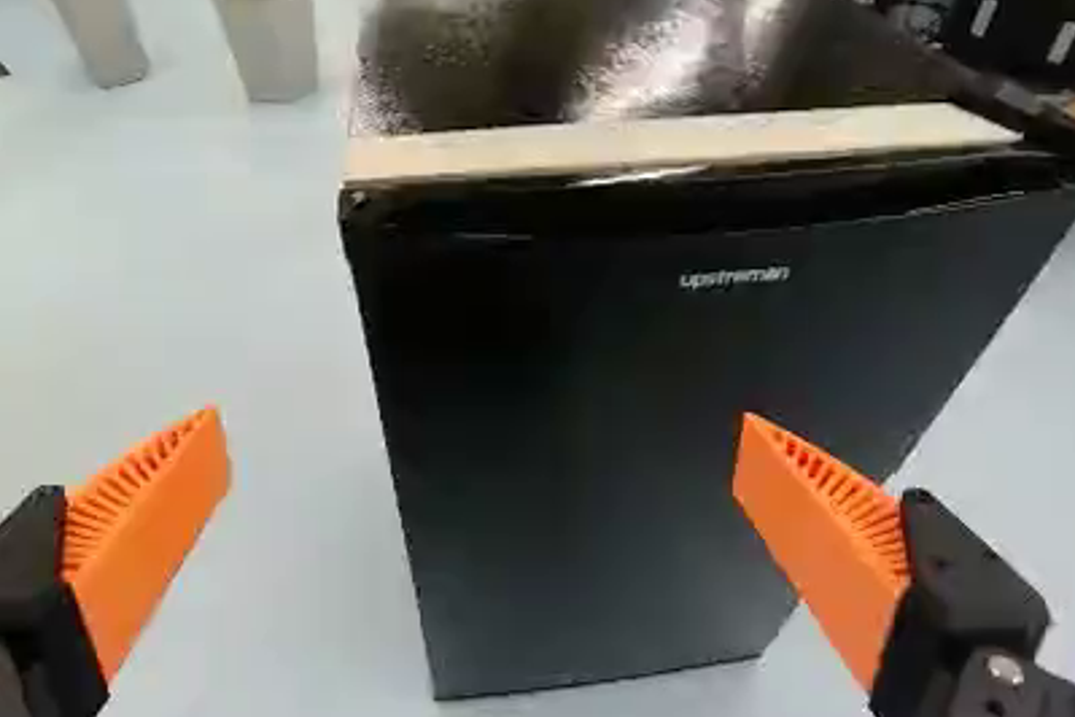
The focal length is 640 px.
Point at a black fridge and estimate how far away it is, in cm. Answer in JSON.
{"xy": [653, 206], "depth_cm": 37.6}
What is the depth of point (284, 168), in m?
1.911
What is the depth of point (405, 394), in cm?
45.6
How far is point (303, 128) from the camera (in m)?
2.099
